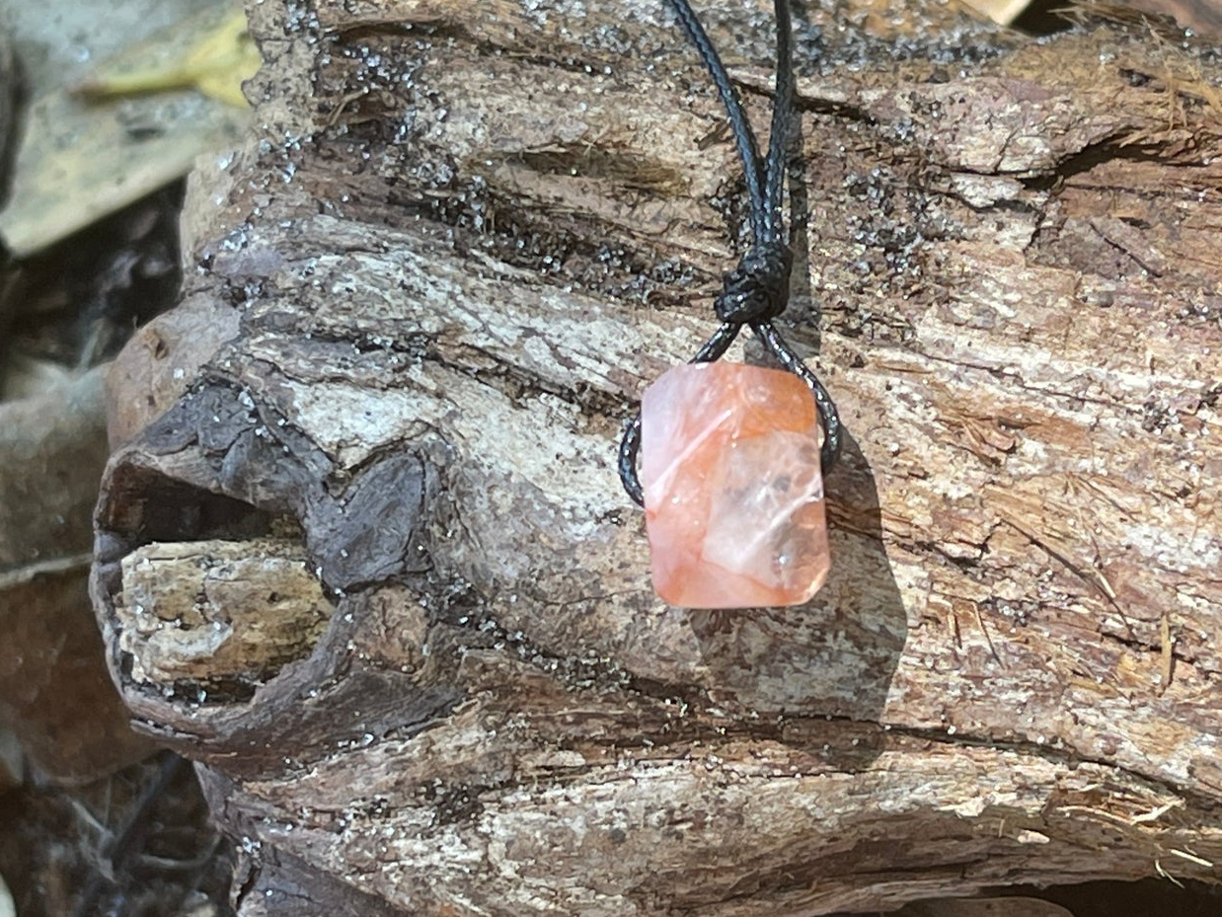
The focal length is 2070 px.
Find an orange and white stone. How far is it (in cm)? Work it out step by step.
Pixel: (732, 488)
Edge pixels: (719, 362), (747, 605)
Size in the image = √((747 - 719)² + (605 - 362)²) = 245 px
Physical size ≈ 1.8 cm
Distance = focal length · physical size / size in the image = 2070 · 1.8 / 245 = 15.2 cm
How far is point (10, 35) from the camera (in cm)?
22.3
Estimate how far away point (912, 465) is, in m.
0.15
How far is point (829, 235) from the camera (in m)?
0.16
